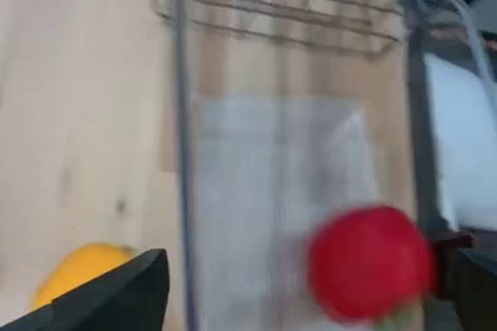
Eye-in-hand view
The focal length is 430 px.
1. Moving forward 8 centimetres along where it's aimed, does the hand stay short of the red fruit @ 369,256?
Yes
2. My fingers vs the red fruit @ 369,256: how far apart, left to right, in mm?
Just about 43 millimetres to the right.
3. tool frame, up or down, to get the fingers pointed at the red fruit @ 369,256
It's down.
